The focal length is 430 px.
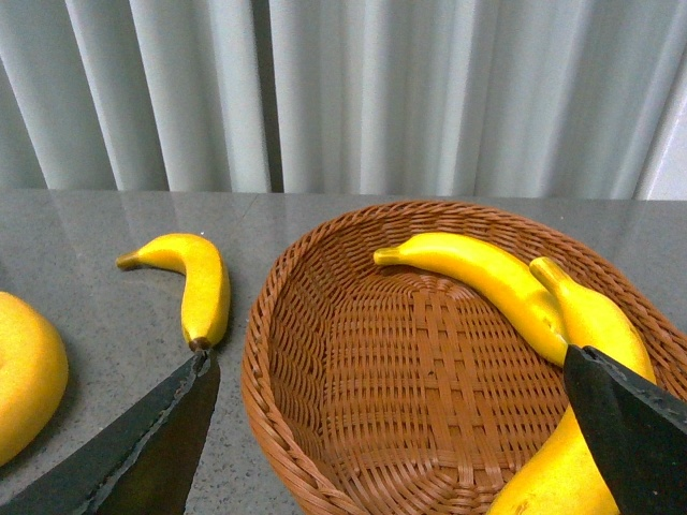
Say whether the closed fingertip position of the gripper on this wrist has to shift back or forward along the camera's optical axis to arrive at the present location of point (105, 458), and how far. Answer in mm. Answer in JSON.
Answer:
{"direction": "back", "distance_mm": 36}

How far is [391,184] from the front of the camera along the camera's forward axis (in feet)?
2.11

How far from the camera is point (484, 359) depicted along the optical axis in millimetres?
311

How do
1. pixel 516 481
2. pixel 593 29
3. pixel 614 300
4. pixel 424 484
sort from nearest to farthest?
pixel 516 481, pixel 424 484, pixel 614 300, pixel 593 29

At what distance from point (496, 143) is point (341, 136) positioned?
0.731 ft

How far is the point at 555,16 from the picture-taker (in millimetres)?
517

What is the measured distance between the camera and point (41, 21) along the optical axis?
554 millimetres

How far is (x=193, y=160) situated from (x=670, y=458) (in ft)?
2.15

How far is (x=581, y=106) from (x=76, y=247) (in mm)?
666

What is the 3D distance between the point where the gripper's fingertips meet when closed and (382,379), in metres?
0.20

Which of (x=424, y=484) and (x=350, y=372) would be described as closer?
(x=424, y=484)

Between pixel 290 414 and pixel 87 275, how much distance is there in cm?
31.6

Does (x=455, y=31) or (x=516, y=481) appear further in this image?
(x=455, y=31)

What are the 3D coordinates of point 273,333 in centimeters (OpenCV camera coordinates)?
(-4.4, 4.4, 26.6)

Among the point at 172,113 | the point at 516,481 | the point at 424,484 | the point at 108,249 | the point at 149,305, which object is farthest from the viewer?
the point at 172,113

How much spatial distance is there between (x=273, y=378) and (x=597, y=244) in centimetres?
43.0

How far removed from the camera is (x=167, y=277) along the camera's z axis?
16.97 inches

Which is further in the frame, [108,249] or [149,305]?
[108,249]

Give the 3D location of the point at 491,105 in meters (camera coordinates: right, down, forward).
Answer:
(0.202, -0.216, 0.586)

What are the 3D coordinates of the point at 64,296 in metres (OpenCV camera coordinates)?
(-0.265, 0.032, 0.403)

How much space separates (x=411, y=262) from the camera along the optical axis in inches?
15.57

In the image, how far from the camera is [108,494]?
0.199ft

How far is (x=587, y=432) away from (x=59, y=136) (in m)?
0.75

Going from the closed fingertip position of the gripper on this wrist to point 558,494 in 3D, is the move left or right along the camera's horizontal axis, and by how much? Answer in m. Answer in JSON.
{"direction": "right", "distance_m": 0.084}

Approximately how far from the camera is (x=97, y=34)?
0.55m

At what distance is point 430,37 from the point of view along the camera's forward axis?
542 millimetres

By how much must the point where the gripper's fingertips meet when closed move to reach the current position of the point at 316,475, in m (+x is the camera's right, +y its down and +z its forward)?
(-0.019, 0.064, 0.071)
